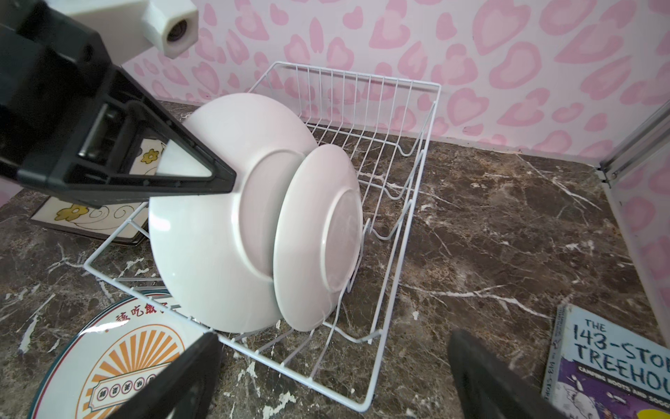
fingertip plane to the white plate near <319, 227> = 0.108 meters
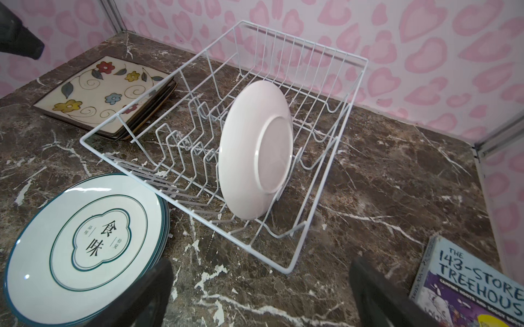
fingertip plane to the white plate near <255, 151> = 0.151 meters
